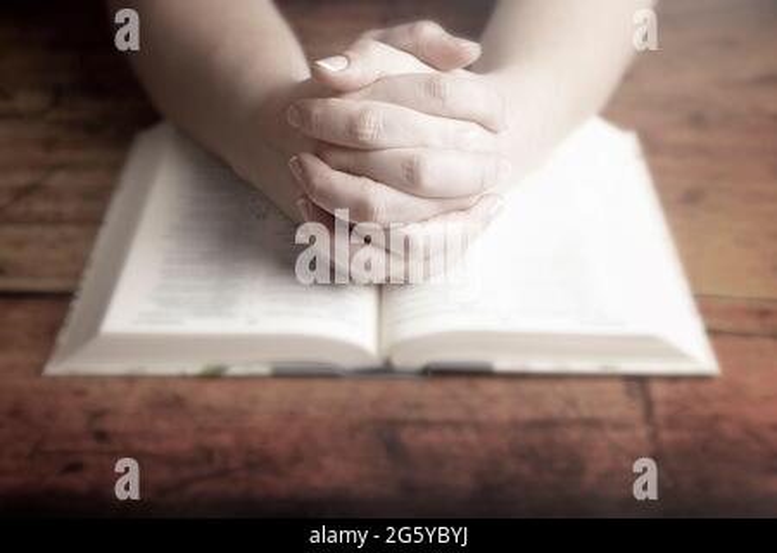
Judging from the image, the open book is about 26.5 centimeters long.
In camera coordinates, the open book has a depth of 65.9 centimeters.
